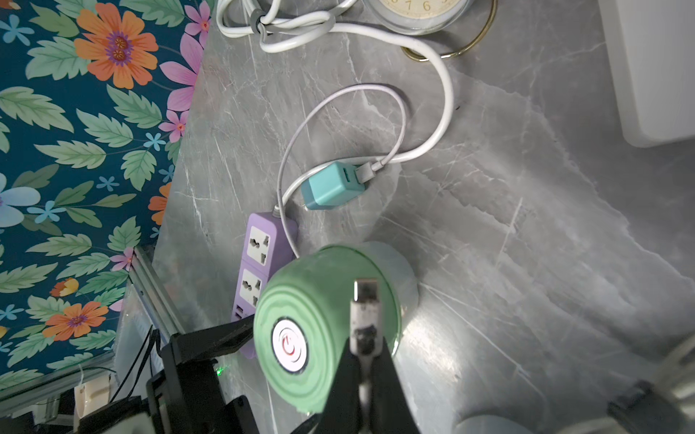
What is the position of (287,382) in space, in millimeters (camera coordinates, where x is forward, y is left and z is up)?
(138, 40, -91)

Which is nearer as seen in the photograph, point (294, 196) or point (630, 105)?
point (630, 105)

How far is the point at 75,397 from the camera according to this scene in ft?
1.881

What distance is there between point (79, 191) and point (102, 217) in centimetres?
6.0

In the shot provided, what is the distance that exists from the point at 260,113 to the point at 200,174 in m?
0.162

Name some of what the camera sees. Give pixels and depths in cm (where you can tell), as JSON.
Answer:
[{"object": "green grinder", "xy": [320, 301], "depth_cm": 12.9}, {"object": "teal plug adapter", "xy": [330, 183], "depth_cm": 20.9}, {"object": "purple power strip", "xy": [260, 260], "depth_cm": 27.2}, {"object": "white cable plug", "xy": [364, 297]}]

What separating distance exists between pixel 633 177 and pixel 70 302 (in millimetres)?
852

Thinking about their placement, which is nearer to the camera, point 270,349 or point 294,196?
point 270,349

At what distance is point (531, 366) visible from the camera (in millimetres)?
172

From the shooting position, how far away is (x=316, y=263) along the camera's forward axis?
0.488 feet

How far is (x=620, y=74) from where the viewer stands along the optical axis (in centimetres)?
13.6

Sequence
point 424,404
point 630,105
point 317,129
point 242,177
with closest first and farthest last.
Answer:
point 630,105 < point 424,404 < point 317,129 < point 242,177

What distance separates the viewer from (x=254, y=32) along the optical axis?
0.297m

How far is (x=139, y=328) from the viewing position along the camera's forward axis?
513mm

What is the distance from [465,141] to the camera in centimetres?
19.2

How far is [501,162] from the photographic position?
18.0cm

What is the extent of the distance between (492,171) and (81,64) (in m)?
0.556

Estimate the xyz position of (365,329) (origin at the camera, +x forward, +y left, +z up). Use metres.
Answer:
(0.073, -0.002, -0.033)
